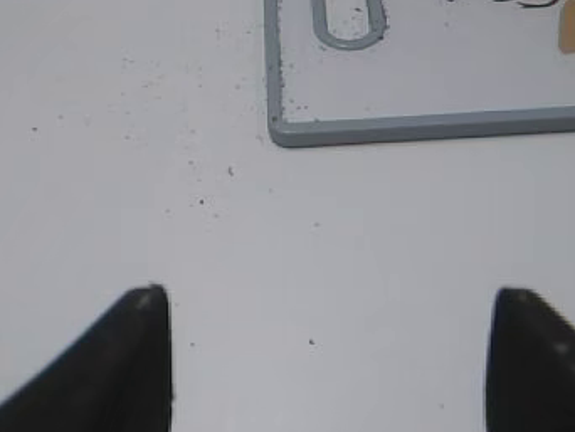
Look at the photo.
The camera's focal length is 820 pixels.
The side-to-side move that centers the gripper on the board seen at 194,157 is 6 centimeters to the left.
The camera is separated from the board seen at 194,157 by 42 centimeters.
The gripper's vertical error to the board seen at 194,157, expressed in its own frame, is 9 centimeters down.
